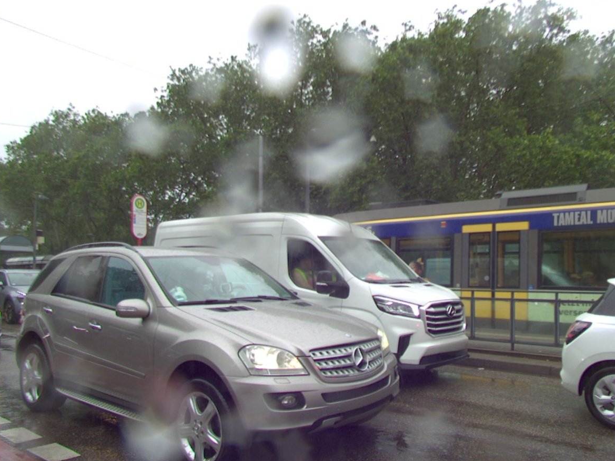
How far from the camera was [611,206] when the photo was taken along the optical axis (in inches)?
408

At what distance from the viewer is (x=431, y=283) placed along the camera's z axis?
7697 millimetres

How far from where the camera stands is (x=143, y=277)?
4574 millimetres

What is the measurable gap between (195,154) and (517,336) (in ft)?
134

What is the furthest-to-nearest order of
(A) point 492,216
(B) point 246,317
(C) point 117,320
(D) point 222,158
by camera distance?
(D) point 222,158 → (A) point 492,216 → (C) point 117,320 → (B) point 246,317

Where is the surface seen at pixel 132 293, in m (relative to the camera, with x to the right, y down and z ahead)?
(-1.49, 0.53, 4.46)

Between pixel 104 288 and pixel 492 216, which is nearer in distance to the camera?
pixel 104 288

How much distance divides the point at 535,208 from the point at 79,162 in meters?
52.0

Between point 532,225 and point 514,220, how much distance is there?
1.32 feet

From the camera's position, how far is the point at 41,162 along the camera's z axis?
5632 cm

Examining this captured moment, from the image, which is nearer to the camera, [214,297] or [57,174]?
[214,297]

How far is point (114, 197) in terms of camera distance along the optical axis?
59792 mm

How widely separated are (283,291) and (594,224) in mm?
7796

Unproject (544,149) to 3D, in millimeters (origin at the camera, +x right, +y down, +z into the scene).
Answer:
(13569, -4508, 30216)

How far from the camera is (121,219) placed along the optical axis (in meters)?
58.2

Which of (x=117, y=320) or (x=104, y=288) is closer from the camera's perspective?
(x=117, y=320)

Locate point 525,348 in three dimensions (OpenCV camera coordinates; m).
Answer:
(3.65, 1.92, 8.63)

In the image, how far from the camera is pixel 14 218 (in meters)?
66.4

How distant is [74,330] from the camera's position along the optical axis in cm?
493

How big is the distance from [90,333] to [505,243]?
30.4 ft

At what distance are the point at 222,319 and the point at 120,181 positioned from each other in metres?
50.5

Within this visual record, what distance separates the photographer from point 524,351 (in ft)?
27.6

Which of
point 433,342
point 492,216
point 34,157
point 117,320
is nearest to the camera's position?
point 117,320
